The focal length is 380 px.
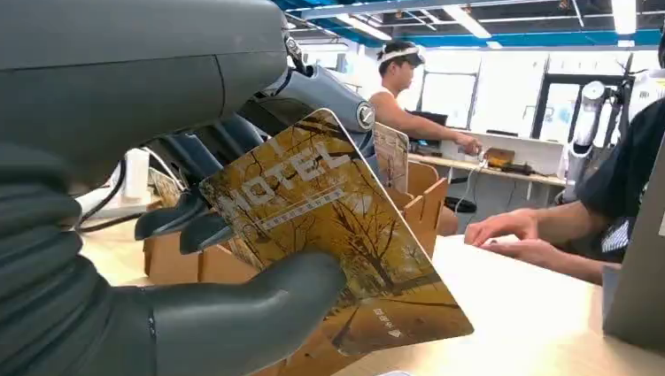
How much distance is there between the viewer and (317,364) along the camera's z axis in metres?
0.233

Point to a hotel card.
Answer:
[337, 228]

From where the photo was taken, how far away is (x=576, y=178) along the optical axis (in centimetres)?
163.7

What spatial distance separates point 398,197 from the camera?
286mm

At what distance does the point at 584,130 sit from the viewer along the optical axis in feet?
5.231

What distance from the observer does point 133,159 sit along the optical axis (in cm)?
50.4

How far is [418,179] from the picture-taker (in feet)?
0.990
